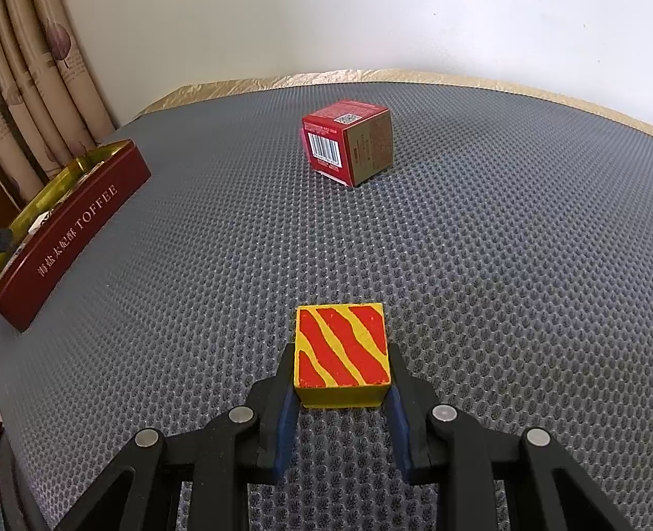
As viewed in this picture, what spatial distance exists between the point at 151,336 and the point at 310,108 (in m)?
0.30

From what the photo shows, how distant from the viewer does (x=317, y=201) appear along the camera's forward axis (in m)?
0.22

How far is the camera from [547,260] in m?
0.14

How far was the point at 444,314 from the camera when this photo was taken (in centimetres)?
14.3

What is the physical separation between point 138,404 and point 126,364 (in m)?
0.03

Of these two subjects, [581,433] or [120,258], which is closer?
[581,433]

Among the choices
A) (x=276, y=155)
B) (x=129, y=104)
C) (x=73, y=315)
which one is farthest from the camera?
(x=129, y=104)

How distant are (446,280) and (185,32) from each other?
2.189 feet

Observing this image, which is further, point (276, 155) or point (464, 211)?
point (276, 155)

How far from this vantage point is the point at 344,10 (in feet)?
1.16

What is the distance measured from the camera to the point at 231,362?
5.91 inches

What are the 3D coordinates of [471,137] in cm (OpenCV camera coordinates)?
(12.3, -11.0, 23.6)

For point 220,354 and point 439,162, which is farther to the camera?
point 439,162

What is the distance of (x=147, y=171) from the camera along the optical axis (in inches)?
12.52

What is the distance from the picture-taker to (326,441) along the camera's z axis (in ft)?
0.38

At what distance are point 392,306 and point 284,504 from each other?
0.10 meters

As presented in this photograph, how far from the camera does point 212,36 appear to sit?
0.46 metres

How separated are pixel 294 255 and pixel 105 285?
0.542 ft

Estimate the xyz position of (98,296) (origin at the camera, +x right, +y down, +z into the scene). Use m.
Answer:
(-0.183, 0.023, 0.206)

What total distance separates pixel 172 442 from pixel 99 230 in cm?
29.7

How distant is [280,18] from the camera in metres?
0.40

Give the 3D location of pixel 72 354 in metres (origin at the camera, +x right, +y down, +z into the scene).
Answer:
(-0.190, 0.064, 0.174)

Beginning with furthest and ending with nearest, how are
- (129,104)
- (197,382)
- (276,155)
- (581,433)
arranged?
(129,104) → (276,155) → (197,382) → (581,433)
